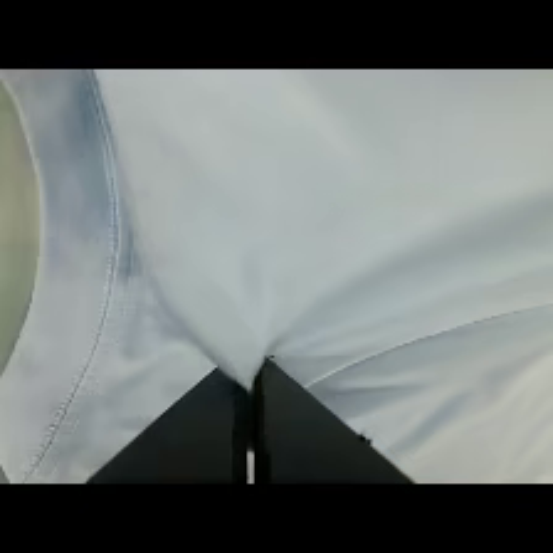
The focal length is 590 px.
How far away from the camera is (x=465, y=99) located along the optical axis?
9.16 inches

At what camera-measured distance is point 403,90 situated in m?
0.22

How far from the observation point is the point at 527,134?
249 mm

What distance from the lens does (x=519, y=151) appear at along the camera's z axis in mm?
251

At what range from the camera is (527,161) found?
0.832 ft

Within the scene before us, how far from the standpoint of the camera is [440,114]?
231 millimetres

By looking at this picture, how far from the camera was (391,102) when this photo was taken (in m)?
0.22
